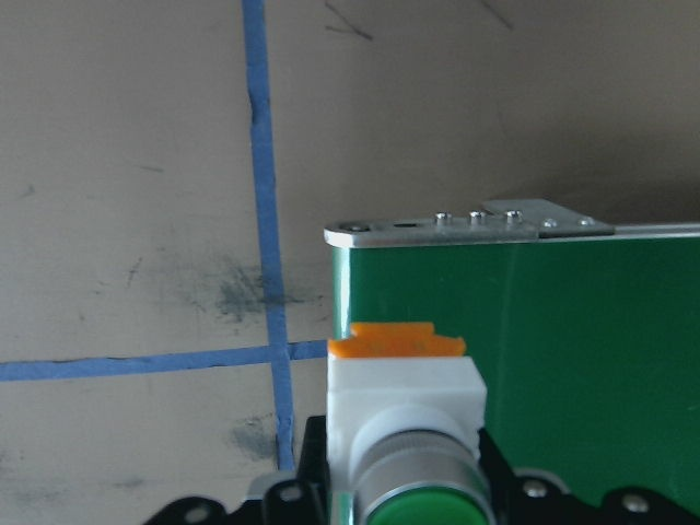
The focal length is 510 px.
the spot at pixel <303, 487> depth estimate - 11 cm
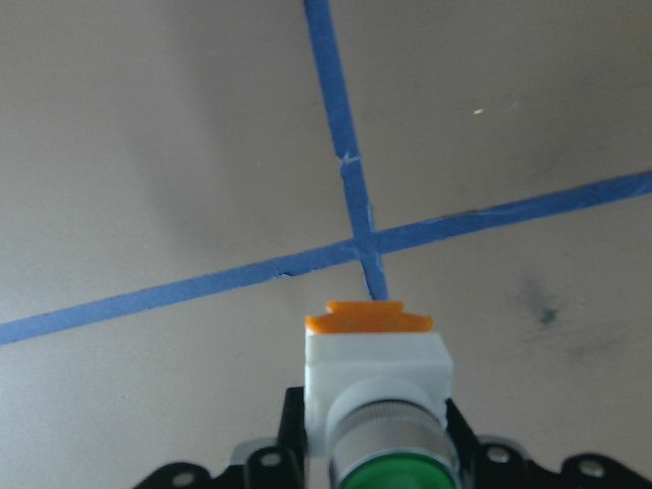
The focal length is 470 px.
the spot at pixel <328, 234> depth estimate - 21 cm
